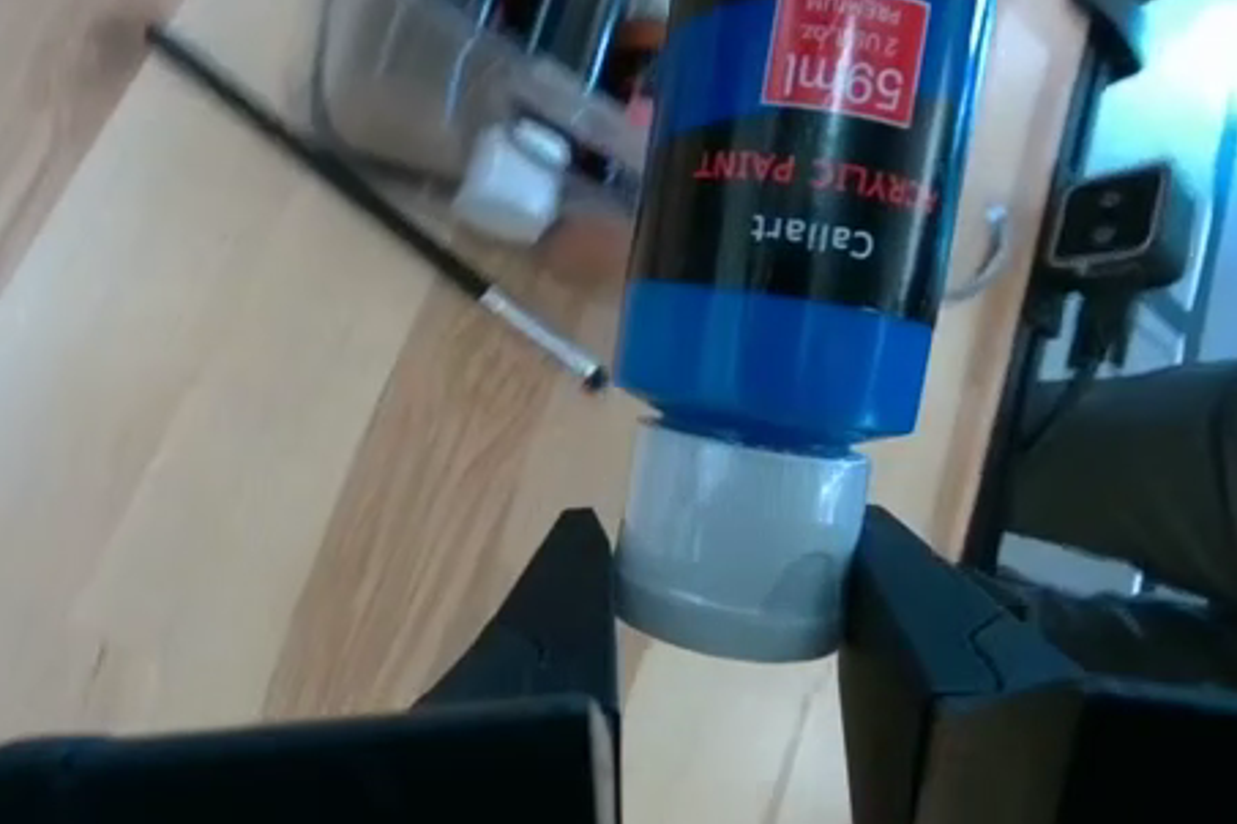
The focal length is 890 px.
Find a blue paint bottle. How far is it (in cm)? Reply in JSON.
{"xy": [834, 1], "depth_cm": 8.4}
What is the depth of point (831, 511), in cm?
9.1
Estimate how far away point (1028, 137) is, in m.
0.393
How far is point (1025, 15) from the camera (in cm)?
39.9
